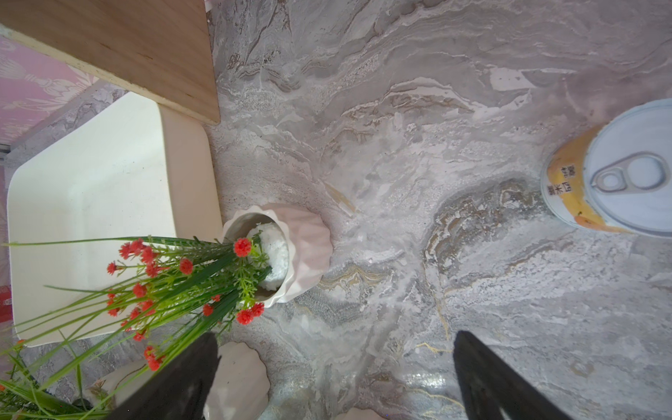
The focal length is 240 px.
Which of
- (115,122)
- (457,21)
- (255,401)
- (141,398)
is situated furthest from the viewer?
(115,122)

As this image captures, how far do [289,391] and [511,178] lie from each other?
0.316 meters

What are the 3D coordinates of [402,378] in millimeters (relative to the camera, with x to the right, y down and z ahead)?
(66, 157, 246)

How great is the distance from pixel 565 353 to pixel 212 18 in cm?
53.7

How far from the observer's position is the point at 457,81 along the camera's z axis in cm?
23.6

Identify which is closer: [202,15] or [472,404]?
[472,404]

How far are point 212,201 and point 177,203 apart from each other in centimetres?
5.5

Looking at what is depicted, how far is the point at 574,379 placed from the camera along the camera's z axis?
201 millimetres

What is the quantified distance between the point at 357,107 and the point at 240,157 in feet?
0.542

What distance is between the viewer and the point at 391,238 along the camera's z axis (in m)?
0.253

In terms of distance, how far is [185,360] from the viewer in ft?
0.260

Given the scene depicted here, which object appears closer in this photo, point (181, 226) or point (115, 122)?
point (181, 226)

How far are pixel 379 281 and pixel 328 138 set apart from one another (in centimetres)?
15.8

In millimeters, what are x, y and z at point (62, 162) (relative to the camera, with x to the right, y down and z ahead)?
(-433, -69, 377)

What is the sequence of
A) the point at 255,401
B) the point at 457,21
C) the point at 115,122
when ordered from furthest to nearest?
the point at 115,122 > the point at 255,401 > the point at 457,21

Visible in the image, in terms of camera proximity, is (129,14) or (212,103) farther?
(212,103)

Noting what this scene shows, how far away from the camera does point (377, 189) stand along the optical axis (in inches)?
10.21

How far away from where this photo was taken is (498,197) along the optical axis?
0.222 metres

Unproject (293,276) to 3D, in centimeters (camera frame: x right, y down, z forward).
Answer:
(-3.6, 5.3, 20.6)

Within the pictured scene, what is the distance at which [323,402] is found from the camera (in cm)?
27.3

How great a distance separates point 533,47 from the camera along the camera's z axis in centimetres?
21.6

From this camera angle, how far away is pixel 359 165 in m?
0.267

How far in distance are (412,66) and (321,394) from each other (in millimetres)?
346
